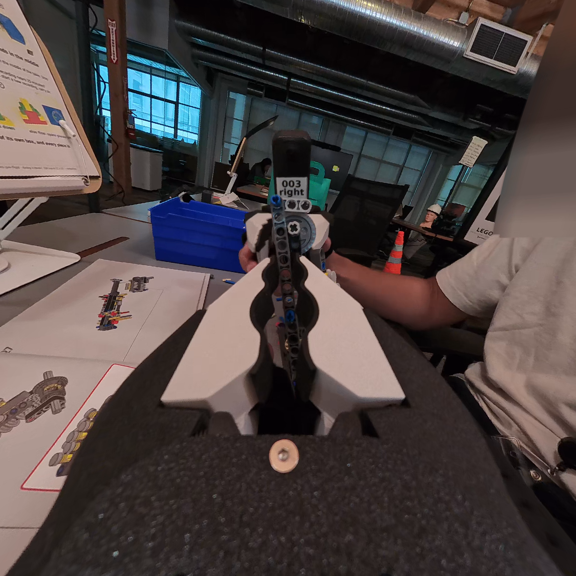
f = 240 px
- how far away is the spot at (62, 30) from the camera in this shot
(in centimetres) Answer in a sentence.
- I'd say 378.6 cm.
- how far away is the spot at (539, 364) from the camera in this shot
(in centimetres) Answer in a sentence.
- I'd say 30.4 cm.
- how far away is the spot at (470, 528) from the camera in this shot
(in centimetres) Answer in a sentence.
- I'd say 4.1 cm.
